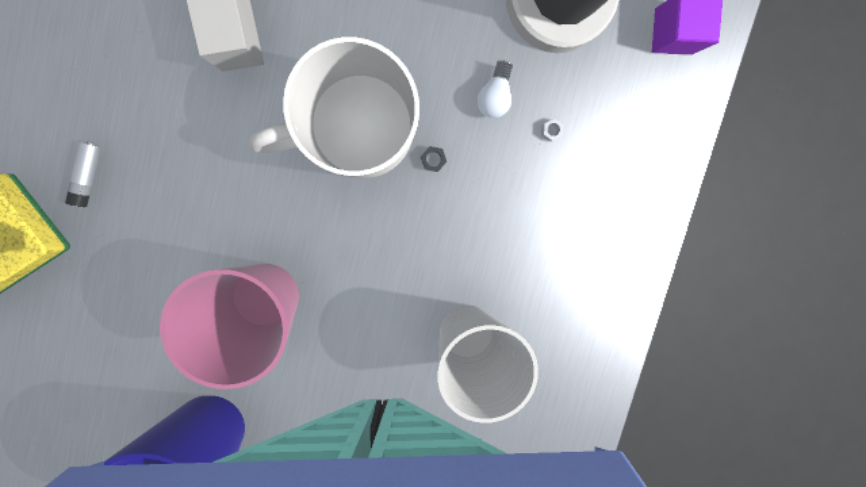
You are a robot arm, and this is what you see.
With the gripper as reference, the cup seen at (229, 323) sits to the left.
From the fingertips, the distance to the nut seen at (441, 156) comes to 10.9 inches.
The off-center distance of the battery seen at (83, 175) from the gripper centerline is 10.1 inches to the left.
Horizontally, the nut seen at (558, 130) is offset from the gripper to the right.
